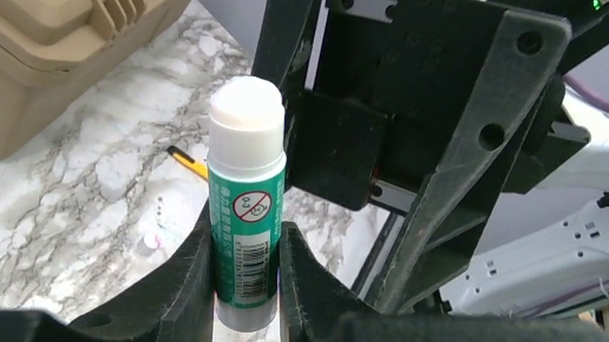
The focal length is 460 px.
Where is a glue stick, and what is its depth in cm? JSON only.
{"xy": [246, 153], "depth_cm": 10.6}
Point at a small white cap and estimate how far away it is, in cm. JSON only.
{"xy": [246, 127], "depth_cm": 10.2}
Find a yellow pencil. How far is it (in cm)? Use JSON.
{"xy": [196, 165], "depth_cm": 62.6}
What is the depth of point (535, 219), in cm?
78.3
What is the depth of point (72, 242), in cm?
47.8
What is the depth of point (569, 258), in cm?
45.6
